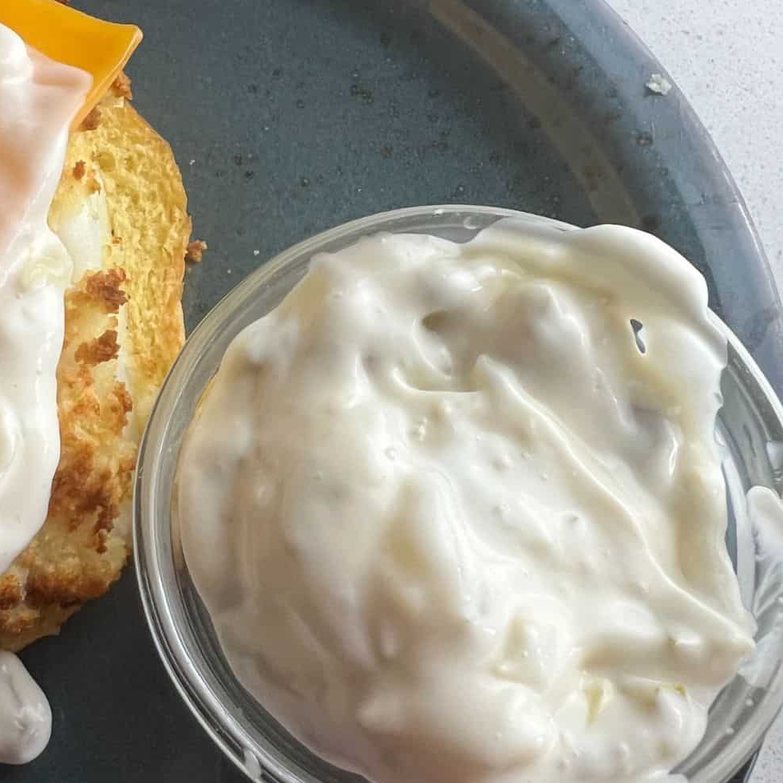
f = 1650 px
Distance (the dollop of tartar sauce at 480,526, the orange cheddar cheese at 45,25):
10.5 cm.
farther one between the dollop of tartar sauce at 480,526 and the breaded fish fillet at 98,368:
The breaded fish fillet.
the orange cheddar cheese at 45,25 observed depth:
25.3 cm.
